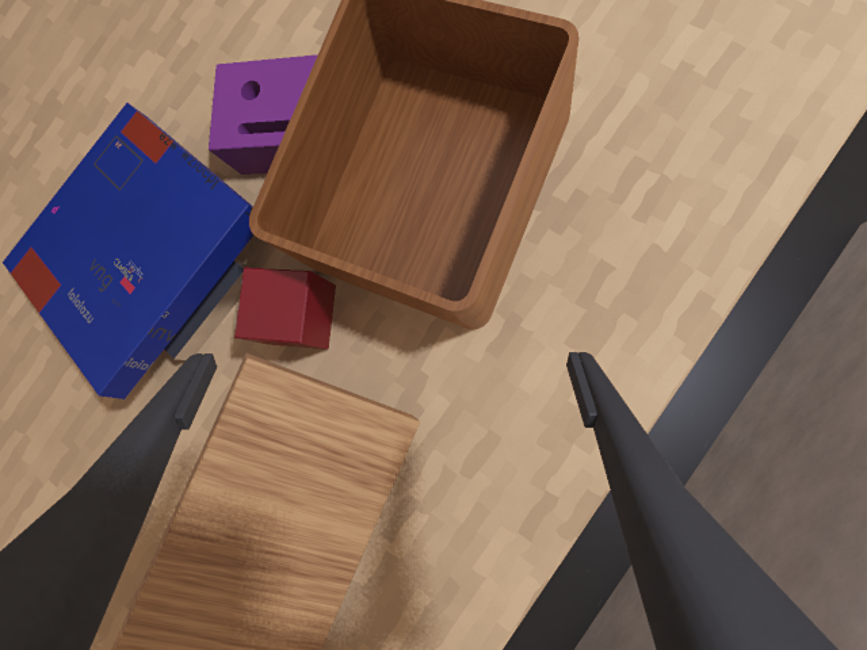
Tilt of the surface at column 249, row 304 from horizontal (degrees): 0
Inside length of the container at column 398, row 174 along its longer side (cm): 13
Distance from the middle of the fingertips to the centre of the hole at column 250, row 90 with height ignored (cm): 20
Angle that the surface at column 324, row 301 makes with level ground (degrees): 90
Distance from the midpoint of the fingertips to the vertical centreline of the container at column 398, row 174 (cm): 11
